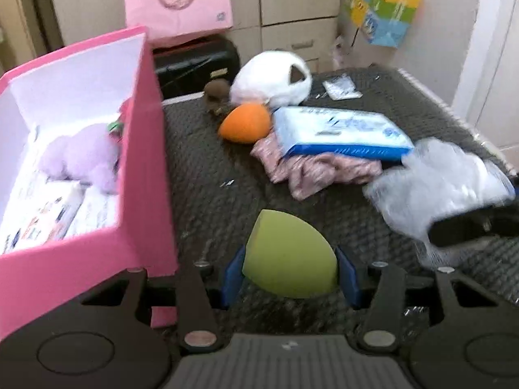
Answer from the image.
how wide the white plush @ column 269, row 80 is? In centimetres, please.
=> Approx. 7.9 centimetres.
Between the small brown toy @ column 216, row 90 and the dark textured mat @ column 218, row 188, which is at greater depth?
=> The small brown toy.
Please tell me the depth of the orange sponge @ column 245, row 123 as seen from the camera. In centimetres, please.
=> Approx. 28.2 centimetres.
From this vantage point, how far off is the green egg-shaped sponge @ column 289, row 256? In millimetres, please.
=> Approx. 134 millimetres.
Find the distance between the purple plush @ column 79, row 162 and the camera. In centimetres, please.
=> Approx. 24.1 centimetres.
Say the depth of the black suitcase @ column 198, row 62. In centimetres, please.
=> Approx. 79.5 centimetres.
